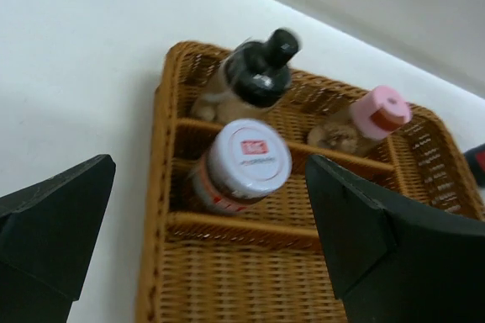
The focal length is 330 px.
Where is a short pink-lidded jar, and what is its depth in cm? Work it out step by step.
Position in the image: (357, 127)
Edge pixels: (347, 106), (372, 147)
Apparent span = sqrt((372 - 347)^2 + (147 - 106)^2) = 48 px
Physical span ≈ 5.1 cm
Depth = focal length * physical span / apparent span = 330 * 5.1 / 48 = 35.1 cm
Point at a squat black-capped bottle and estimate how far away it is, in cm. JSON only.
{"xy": [479, 158], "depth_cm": 49.4}
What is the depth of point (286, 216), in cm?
34.2
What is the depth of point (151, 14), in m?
0.430
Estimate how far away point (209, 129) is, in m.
0.297
